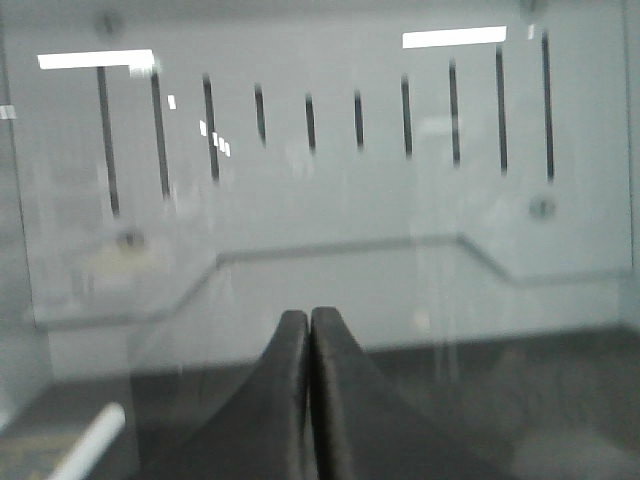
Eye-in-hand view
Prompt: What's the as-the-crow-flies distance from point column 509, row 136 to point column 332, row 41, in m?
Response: 0.412 m

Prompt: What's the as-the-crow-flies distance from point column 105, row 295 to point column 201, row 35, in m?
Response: 0.540 m

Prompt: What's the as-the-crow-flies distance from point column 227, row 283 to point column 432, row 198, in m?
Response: 0.456 m

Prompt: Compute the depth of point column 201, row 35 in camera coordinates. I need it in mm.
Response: 955 mm

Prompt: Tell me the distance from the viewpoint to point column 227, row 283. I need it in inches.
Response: 39.6 in

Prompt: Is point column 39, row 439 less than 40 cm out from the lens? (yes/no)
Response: no

